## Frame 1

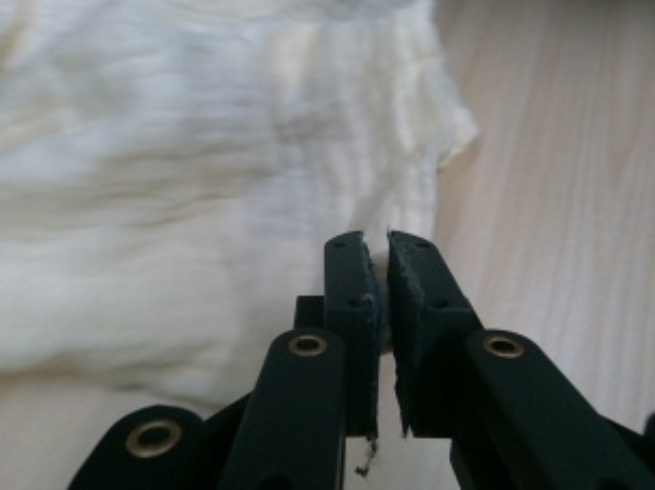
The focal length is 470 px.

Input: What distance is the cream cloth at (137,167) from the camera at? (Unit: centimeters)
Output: The z-distance from the camera to the cream cloth at (137,167) is 15.8 centimeters.
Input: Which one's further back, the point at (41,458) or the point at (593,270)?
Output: Of the point at (41,458) and the point at (593,270), the one sitting further away is the point at (593,270).
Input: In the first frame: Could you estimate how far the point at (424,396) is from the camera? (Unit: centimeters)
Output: Measured from the camera, the point at (424,396) is 7.6 centimeters away.
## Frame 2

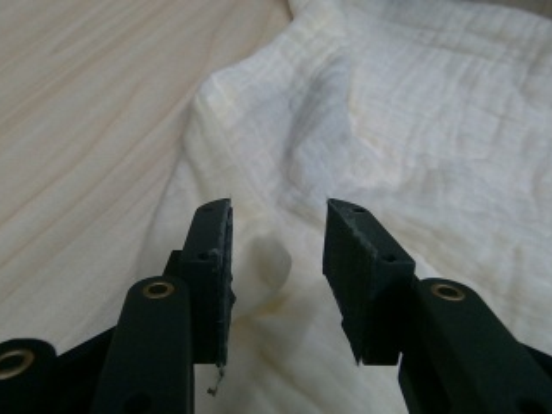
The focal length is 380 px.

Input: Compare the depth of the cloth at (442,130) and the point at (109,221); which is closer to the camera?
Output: Comparing the cloth at (442,130) and the point at (109,221), the smaller distance from the camera belongs to the point at (109,221).
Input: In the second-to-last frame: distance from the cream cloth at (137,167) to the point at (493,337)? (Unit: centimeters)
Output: As the crow flies, the cream cloth at (137,167) to the point at (493,337) is 13.1 centimeters.
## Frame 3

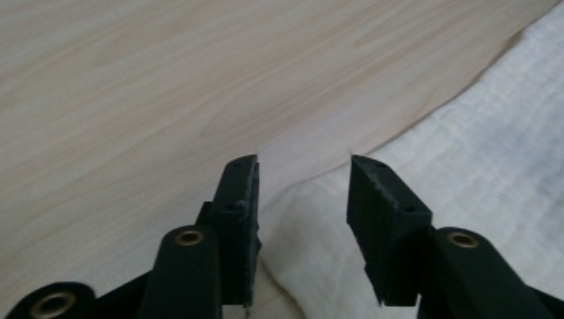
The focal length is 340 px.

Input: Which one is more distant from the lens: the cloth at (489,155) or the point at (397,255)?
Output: Of the cloth at (489,155) and the point at (397,255), the one sitting further away is the cloth at (489,155).
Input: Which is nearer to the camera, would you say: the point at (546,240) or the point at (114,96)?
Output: Of the point at (114,96) and the point at (546,240), the one nearer the lens is the point at (546,240).
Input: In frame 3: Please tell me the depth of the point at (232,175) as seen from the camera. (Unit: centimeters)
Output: The depth at the point at (232,175) is 9.1 centimeters.
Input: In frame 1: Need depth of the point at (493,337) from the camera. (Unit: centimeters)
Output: The picture puts the point at (493,337) at a depth of 7.0 centimeters.
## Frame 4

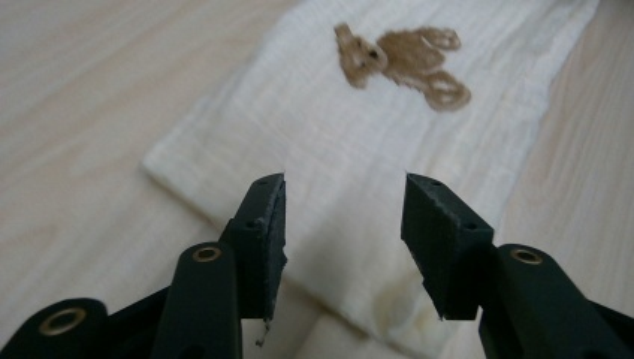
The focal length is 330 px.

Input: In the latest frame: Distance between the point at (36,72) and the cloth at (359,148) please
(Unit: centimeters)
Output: In the real scene, the point at (36,72) and the cloth at (359,148) are separated by 16.3 centimeters, point to point.
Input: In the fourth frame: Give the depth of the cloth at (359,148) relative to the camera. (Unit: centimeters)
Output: The cloth at (359,148) has a depth from the camera of 16.3 centimeters.
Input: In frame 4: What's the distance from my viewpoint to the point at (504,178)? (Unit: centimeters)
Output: The depth at the point at (504,178) is 16.6 centimeters.
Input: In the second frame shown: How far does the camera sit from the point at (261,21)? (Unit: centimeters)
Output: The distance from the camera to the point at (261,21) is 20.2 centimeters.
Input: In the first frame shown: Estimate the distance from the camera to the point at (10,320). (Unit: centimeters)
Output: Looking through the camera, the point at (10,320) is about 12.0 centimeters away.
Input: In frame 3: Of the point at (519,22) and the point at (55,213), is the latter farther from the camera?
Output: No.
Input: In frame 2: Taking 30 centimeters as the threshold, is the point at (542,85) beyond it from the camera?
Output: No.
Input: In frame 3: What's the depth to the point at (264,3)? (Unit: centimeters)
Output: Along the camera's viewing axis, the point at (264,3) is 20.4 centimeters out.
